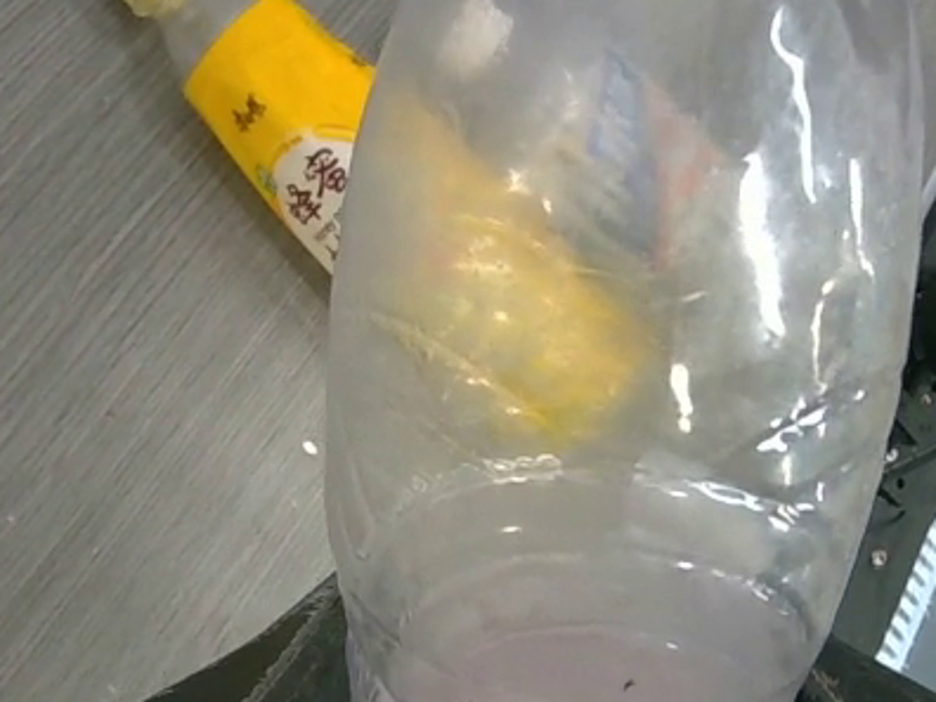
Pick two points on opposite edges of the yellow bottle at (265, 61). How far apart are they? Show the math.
Actual span ≈ 4.8 cm
Edge pixels: (199, 114), (318, 19)
Apparent span = sqrt((318 - 199)^2 + (114 - 19)^2) = 152 px
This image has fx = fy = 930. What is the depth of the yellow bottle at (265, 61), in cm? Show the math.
Distance from the camera = focal length * actual span / apparent span = 930 * 4.8 / 152 = 29.4 cm
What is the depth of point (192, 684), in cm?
9.5
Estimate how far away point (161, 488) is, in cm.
30.6
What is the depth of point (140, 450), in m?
0.303
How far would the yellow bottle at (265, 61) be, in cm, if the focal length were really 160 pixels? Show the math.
Distance from the camera = focal length * actual span / apparent span = 160 * 4.8 / 152 = 5.1 cm
